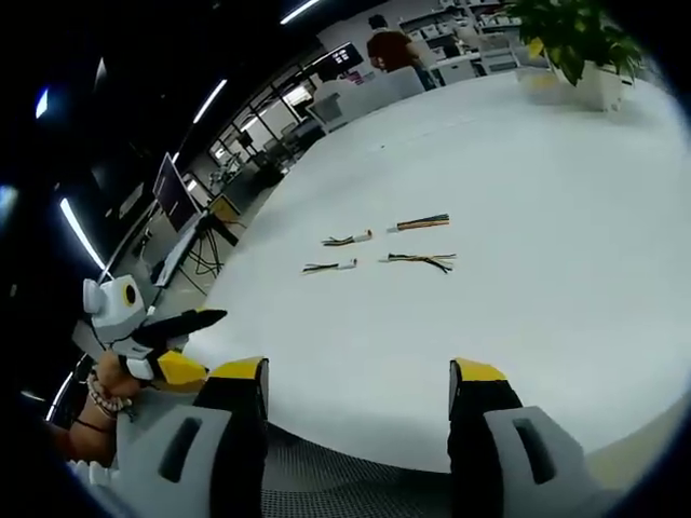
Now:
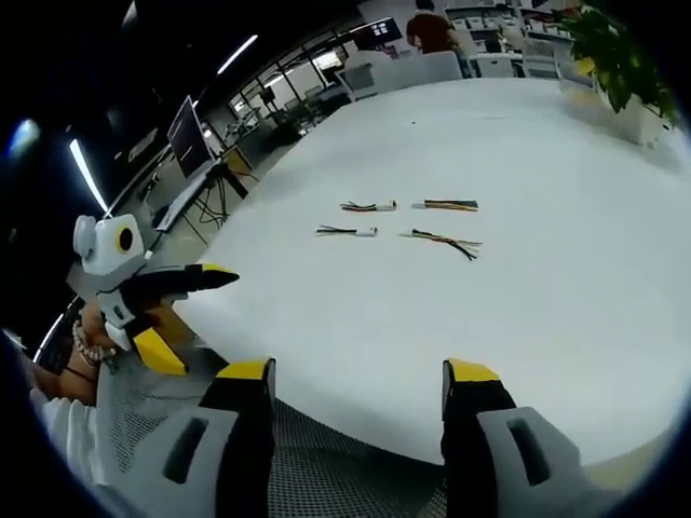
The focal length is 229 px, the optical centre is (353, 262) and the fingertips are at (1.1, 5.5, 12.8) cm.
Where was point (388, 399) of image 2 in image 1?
[393, 414]
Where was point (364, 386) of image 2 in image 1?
[367, 406]
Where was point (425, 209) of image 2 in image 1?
[399, 232]
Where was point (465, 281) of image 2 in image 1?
[444, 294]
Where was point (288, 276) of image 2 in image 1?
[281, 316]
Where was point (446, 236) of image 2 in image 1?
[420, 255]
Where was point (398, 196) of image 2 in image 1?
[373, 225]
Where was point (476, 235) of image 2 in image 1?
[450, 249]
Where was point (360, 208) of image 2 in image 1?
[339, 242]
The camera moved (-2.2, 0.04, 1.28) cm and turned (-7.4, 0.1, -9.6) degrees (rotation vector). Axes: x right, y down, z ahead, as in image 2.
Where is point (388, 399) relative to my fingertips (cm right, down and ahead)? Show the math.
Same point in image 1: (393, 414)
Lens distortion: too large to triangulate
Depth by eye ≈ 15.5 cm
Right of the camera ≈ 2.7 cm
Down from the camera ≈ 10.9 cm
Offset = (right, down, depth) - fingertips = (2.7, 10.9, 15.5) - (1.1, 5.5, 12.8) = (1.6, 5.4, 2.7) cm
Between the fingers? no
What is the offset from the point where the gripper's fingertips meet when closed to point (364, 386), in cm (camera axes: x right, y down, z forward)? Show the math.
Same point in image 1: (367, 406)
Lens distortion: too large to triangulate
Depth by eye ≈ 17.0 cm
Right of the camera ≈ 0.9 cm
Down from the camera ≈ 10.4 cm
Offset = (right, down, depth) - fingertips = (0.9, 10.4, 17.0) - (1.1, 5.5, 12.8) = (-0.2, 4.9, 4.2) cm
Between the fingers? no
